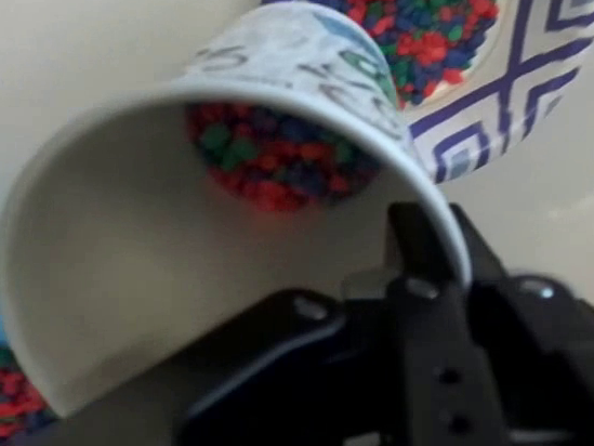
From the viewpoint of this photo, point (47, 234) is 16.3 cm away.
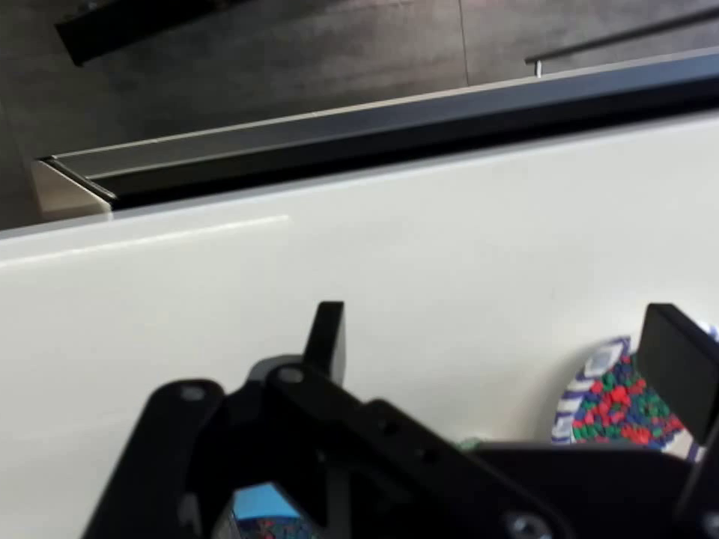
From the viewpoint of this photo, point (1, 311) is 33.9 cm away.
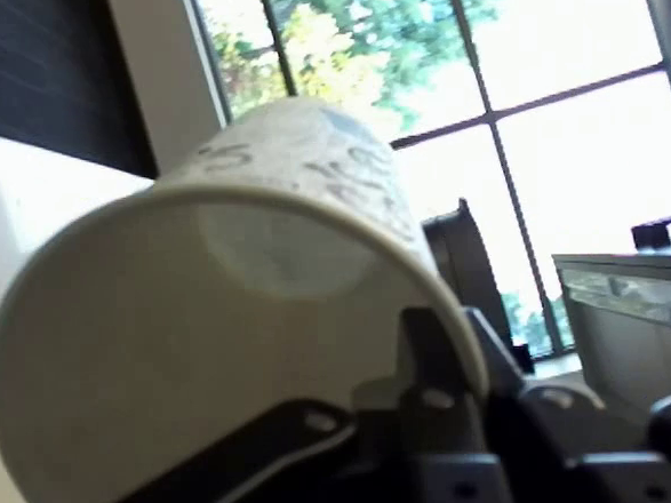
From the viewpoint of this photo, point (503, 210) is 434.5 cm away.
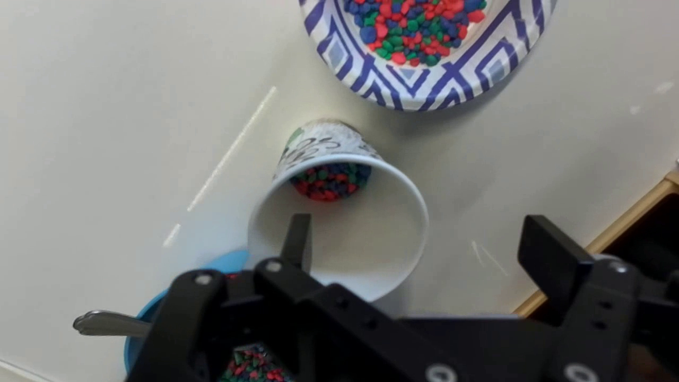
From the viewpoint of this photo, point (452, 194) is 32.2 cm away.
